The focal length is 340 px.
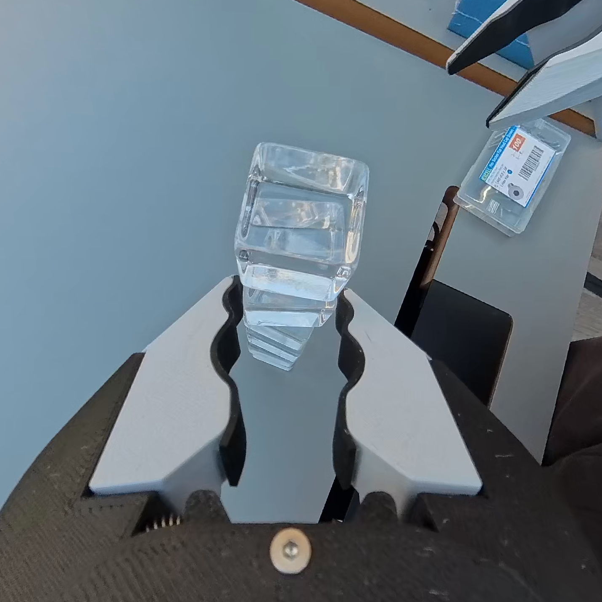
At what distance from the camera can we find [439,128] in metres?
0.418

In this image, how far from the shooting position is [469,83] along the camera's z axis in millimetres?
443

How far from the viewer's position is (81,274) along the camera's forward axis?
1.046 feet

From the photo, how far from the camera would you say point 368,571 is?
4.6 centimetres

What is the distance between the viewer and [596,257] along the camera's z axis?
4.495 ft

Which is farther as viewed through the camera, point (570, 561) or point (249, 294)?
point (249, 294)

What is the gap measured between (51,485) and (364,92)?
0.473 metres

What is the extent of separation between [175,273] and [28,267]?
13.3 cm

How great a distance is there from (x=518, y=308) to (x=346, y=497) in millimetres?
263

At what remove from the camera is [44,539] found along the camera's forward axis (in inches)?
2.05

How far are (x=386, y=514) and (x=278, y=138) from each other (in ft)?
1.303

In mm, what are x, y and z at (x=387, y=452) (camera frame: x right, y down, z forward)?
(18, 31, 67)

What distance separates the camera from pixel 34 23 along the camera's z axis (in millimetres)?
392

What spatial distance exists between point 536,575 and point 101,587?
0.063 m

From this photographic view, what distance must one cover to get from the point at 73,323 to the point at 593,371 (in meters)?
0.495

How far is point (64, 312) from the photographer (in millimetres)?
307

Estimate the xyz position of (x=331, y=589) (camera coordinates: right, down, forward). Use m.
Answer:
(0.004, 0.040, 0.044)

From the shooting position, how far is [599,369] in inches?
12.83

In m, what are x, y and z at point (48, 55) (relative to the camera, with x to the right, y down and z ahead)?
(-0.276, -0.265, 0.383)
